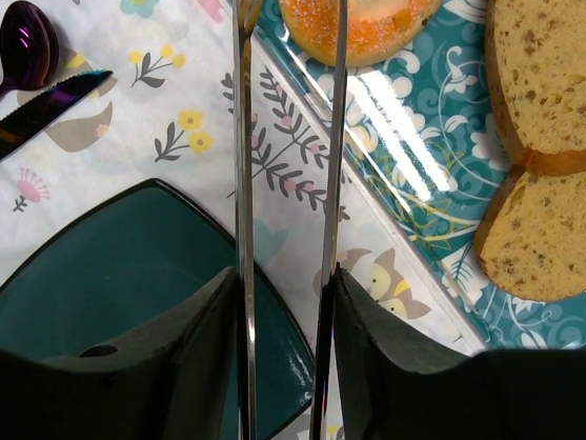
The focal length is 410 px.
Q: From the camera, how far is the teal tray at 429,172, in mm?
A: 244mm
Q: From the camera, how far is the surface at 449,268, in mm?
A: 254mm
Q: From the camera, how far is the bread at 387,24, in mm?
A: 206mm
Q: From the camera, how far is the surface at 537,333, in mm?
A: 258mm
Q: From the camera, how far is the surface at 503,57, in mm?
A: 198mm
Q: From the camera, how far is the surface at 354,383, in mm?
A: 87mm
